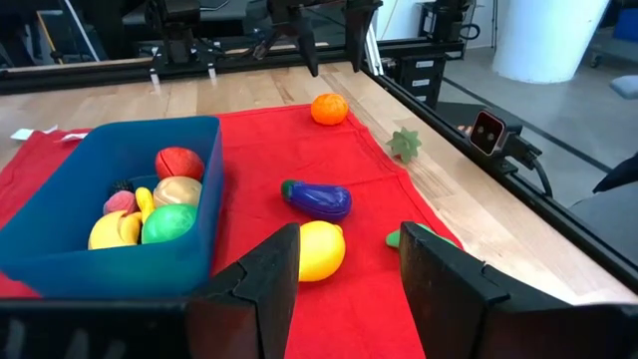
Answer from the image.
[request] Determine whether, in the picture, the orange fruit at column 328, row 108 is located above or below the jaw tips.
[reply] Above.
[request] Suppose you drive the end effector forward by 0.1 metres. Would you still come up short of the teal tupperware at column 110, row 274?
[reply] No.
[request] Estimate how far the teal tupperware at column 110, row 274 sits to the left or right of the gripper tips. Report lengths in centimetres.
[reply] 14.9 centimetres left.
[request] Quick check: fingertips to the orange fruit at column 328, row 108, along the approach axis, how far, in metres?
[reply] ~0.364 metres.
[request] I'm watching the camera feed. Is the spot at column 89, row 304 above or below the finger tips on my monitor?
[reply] Below.
